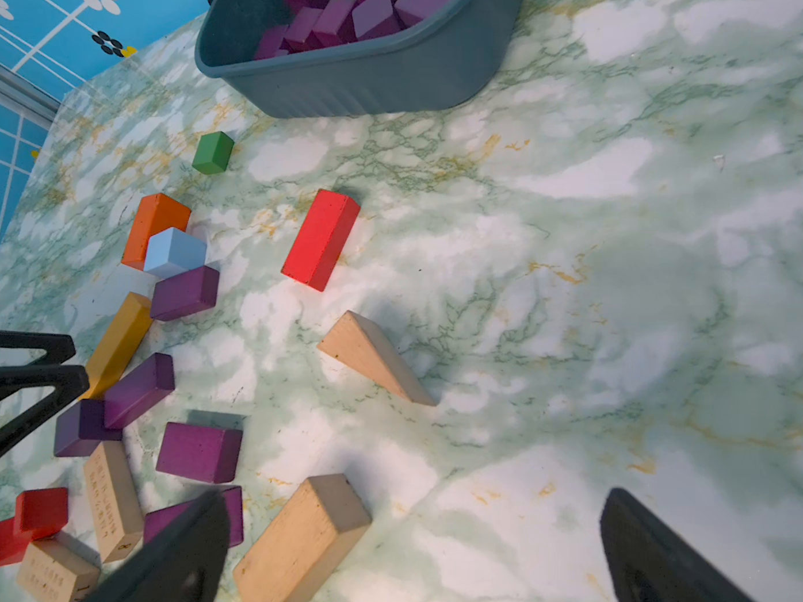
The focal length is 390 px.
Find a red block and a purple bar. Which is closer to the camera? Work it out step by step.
Red block: at (331, 218), depth ~ 24.7 cm
Purple bar: at (146, 383), depth ~ 28.1 cm
Comparison: 24.7 < 28.1
Answer: red block
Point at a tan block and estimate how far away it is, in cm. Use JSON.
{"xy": [288, 563], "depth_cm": 17.1}
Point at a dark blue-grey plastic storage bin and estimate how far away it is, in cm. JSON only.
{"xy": [426, 67], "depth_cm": 21.1}
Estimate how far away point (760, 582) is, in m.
0.130
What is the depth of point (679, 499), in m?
0.145
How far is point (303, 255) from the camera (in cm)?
24.8
